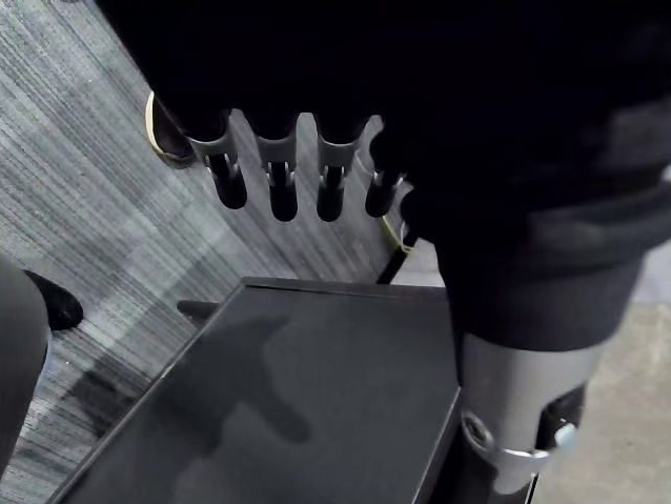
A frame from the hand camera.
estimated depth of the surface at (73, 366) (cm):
53.2
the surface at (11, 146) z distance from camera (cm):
48.4
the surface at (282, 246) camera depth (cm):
79.1
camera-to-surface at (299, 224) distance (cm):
82.0
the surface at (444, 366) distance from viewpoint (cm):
17.8
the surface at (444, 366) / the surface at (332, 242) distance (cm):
72.6
